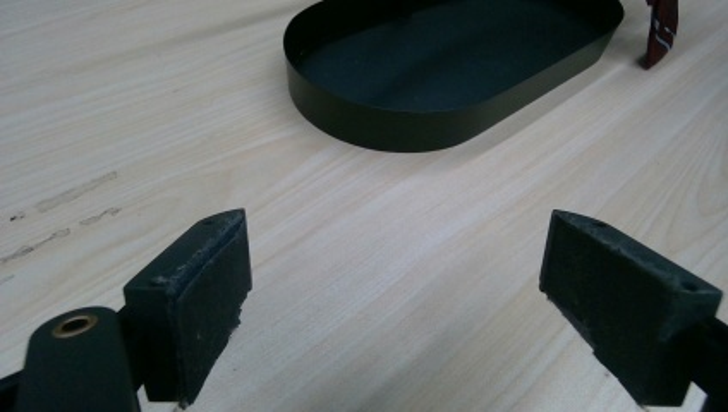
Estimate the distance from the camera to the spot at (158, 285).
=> 0.062m.
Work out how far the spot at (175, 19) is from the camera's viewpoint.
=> 0.318m.
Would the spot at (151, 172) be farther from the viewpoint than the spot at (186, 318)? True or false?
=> True.
